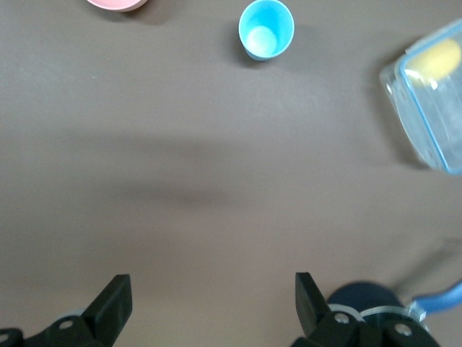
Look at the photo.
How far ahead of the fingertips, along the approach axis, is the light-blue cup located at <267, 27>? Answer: approx. 32.3 cm
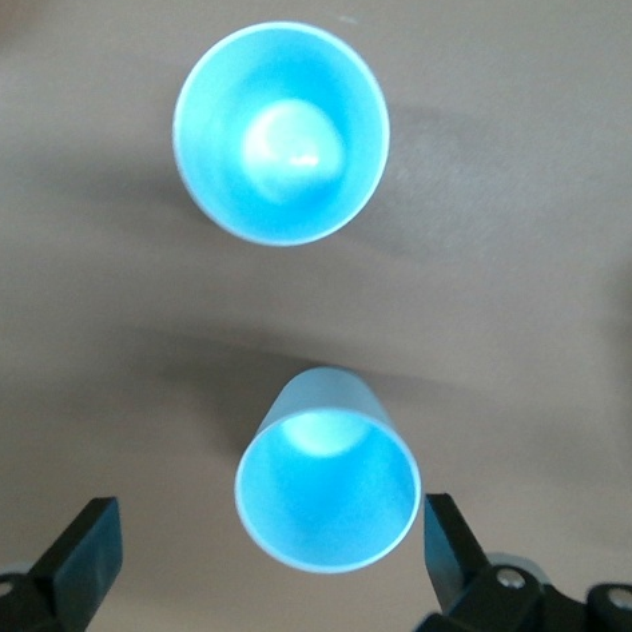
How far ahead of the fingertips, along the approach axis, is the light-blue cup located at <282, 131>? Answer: approx. 11.3 cm
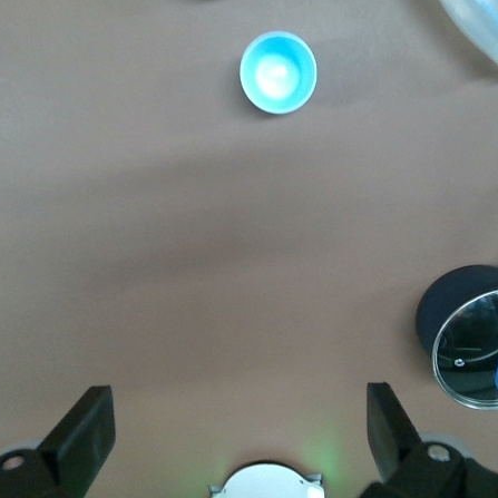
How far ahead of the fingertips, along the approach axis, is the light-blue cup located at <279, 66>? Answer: approx. 35.8 cm
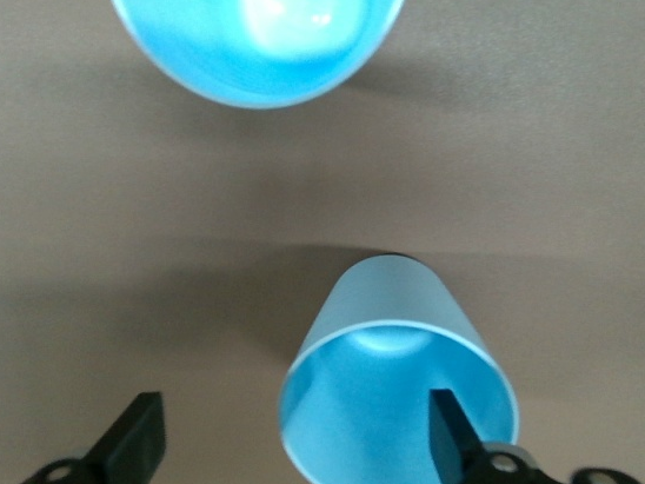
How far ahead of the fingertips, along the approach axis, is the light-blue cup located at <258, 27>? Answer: approx. 4.2 cm
